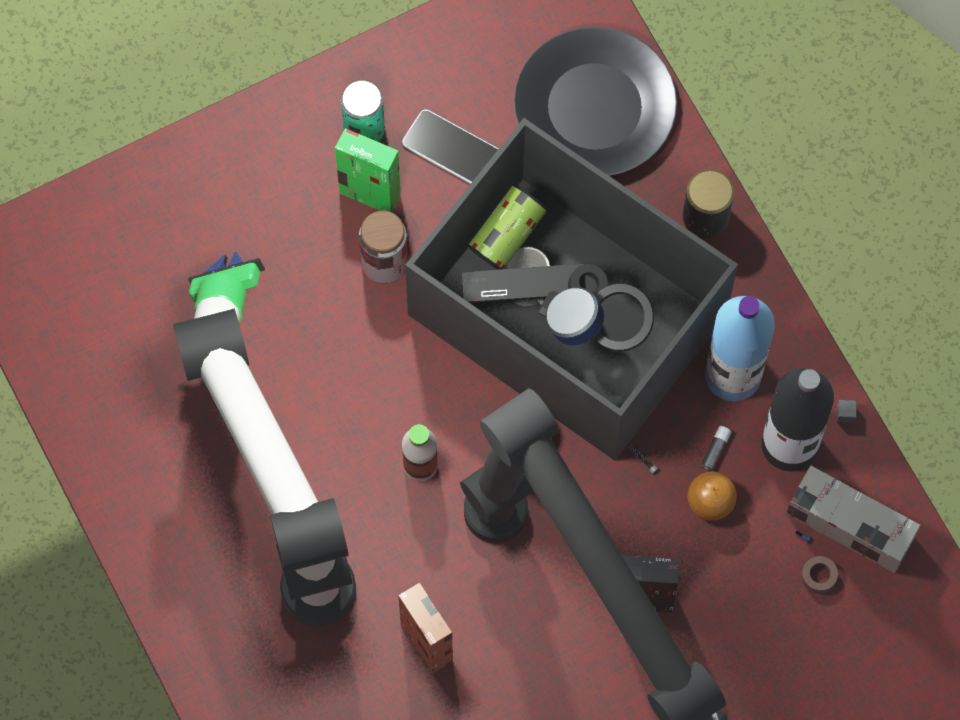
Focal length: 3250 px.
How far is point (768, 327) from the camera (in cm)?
482.4
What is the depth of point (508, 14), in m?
5.265
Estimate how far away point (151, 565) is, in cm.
495.9
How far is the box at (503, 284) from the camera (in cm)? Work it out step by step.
Real size: about 16.1 cm
Edge pixels: (462, 288), (567, 280)
Size in the image = sqrt((567 - 462)^2 + (288 - 280)^2) = 105 px
Distance = focal length * real size / size in the image = 3250 * 16.1 / 105 = 498.3 cm
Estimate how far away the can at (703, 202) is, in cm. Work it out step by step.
Real size: about 7.1 cm
Edge pixels: (685, 199), (730, 208)
Size in the image = sqrt((730 - 685)^2 + (208 - 199)^2) = 46 px
Distance = focal length * real size / size in the image = 3250 * 7.1 / 46 = 501.6 cm
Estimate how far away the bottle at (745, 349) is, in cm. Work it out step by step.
Real size: about 8.7 cm
Edge pixels: (711, 342), (767, 354)
Size in the image = sqrt((767 - 711)^2 + (354 - 342)^2) = 57 px
Distance = focal length * real size / size in the image = 3250 * 8.7 / 57 = 496.1 cm
